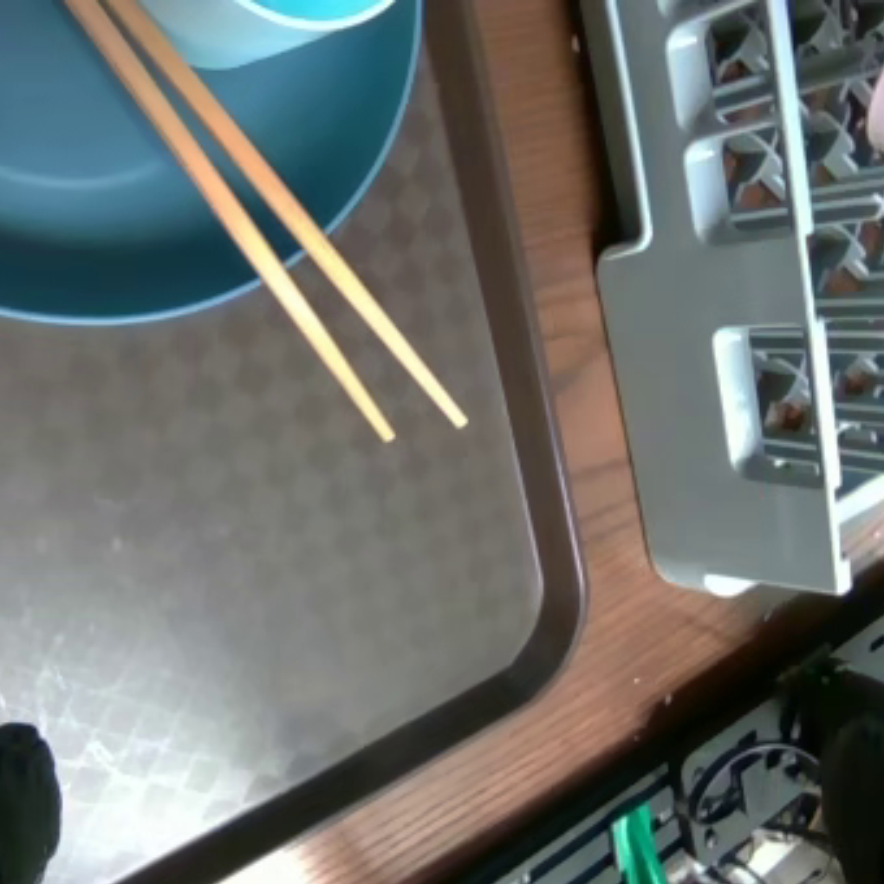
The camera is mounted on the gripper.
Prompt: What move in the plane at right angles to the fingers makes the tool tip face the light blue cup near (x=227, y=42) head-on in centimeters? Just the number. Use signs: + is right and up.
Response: -5.6, 7.6

